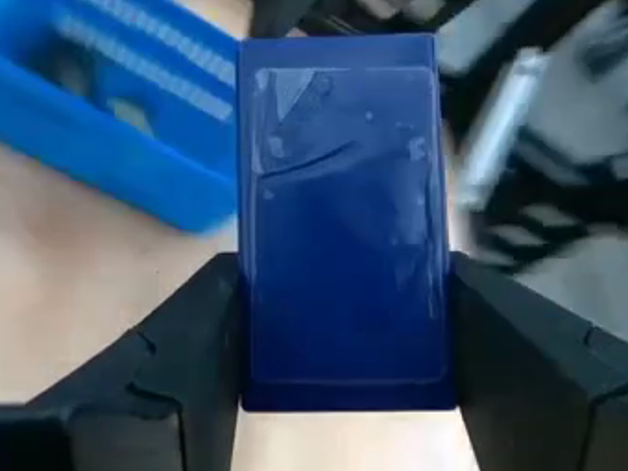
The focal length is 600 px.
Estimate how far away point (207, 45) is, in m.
0.340
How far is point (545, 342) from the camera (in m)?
0.070
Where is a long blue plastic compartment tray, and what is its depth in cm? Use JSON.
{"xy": [163, 52], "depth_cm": 34.3}
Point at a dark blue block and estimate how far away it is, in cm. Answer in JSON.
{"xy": [344, 248], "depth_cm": 9.0}
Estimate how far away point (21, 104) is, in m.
0.254
